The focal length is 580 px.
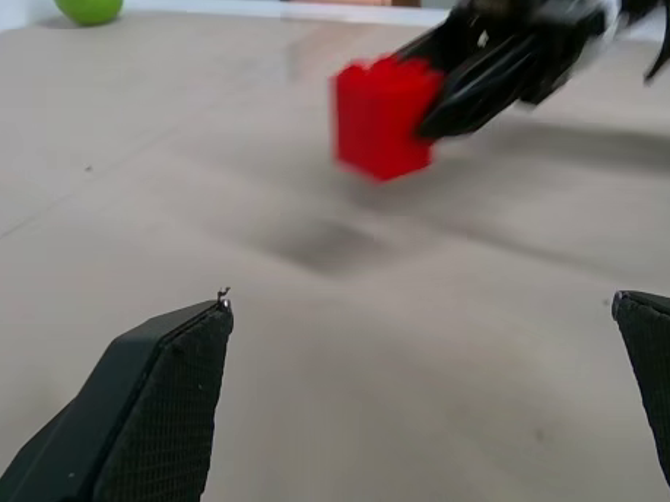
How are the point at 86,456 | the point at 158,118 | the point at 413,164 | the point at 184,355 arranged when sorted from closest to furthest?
the point at 86,456
the point at 184,355
the point at 413,164
the point at 158,118

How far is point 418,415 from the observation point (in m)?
0.191

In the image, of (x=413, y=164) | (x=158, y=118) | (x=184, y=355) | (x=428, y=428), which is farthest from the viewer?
(x=158, y=118)

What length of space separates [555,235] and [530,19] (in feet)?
0.324

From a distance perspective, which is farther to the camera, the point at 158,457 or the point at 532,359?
the point at 532,359

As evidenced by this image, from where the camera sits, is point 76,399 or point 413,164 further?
point 413,164

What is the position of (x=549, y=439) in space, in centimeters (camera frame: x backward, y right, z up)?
(-17.8, 6.9, -6.1)

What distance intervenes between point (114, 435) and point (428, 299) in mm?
192

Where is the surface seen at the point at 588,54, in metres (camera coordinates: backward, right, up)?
(-0.262, 0.116, 0.090)

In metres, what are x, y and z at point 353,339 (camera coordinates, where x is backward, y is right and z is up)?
(-0.226, 0.008, -0.035)

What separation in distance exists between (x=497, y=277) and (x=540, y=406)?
0.075 meters

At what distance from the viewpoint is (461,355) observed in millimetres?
213

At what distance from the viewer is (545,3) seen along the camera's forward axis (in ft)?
0.799

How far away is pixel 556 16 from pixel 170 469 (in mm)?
238

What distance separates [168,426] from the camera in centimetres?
7.3

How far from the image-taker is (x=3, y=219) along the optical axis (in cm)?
32.8

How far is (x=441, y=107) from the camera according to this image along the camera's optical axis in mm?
228

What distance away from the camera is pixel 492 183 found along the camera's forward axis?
319mm

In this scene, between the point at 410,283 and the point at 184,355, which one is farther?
the point at 410,283

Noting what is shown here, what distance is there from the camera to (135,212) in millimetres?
324

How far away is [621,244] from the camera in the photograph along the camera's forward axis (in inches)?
10.53

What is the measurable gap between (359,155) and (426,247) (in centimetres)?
6.3

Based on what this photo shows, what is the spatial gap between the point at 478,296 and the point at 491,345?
3.0 centimetres
